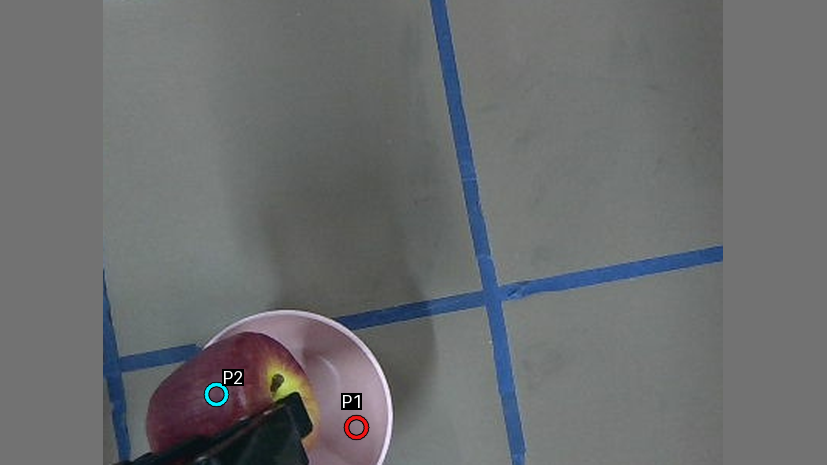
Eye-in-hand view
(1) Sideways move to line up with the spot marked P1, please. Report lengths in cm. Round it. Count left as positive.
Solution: +8
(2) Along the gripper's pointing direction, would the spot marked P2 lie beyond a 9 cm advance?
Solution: yes
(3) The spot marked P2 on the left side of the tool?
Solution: yes
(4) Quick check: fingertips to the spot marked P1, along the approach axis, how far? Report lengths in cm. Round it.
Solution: 27
